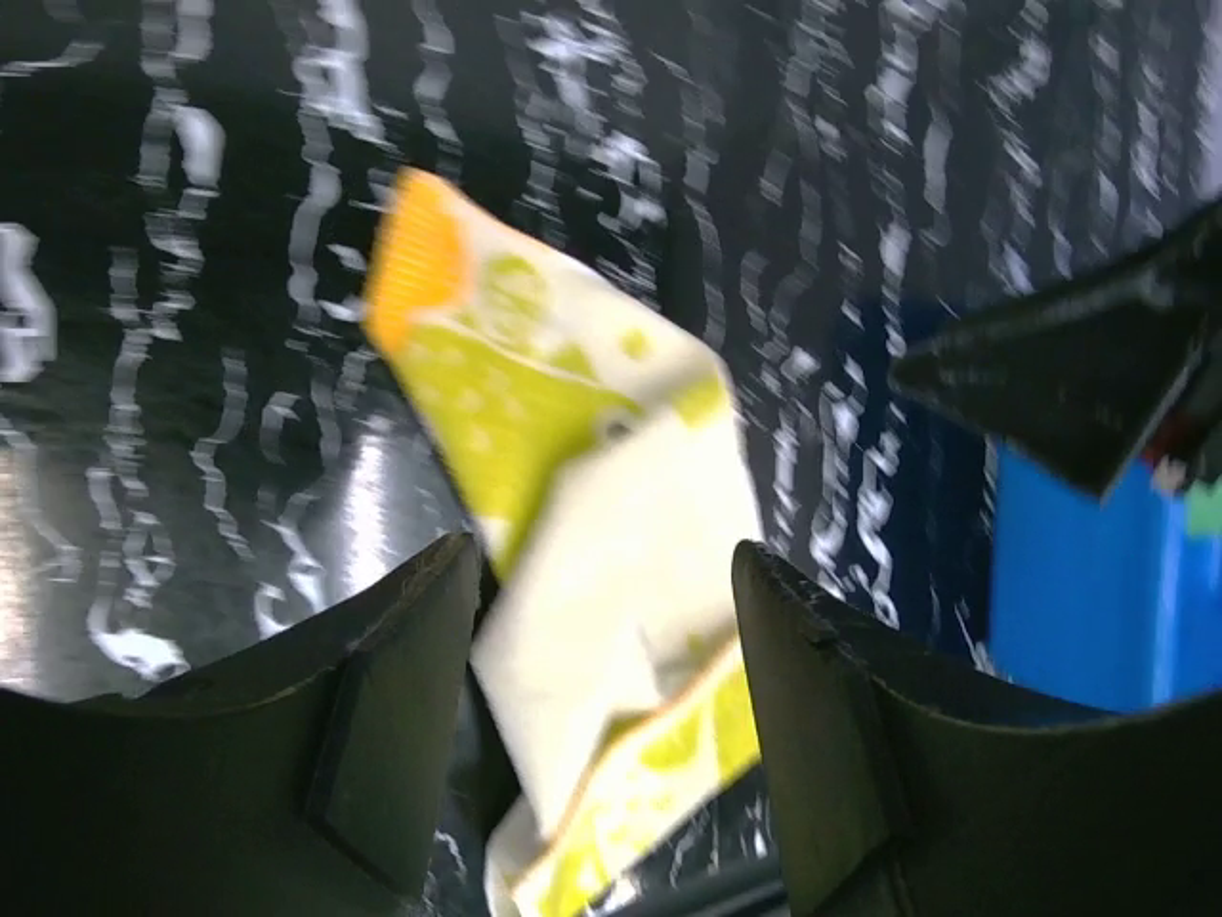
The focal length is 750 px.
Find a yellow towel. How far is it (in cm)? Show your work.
Pixel: (579, 415)
Endpoints: (522, 235), (653, 842)
Size in pixels = sqrt((653 - 522)**2 + (842 - 235)**2) = 621 px
Real size ~ 30.7 cm
Distance = focal length * real size / size in pixels = 750 * 30.7 / 621 = 37.1 cm
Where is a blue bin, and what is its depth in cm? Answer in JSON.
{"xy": [1104, 619], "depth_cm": 43.2}
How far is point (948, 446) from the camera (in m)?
0.489
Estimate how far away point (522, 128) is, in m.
0.330
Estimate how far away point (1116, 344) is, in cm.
21.7
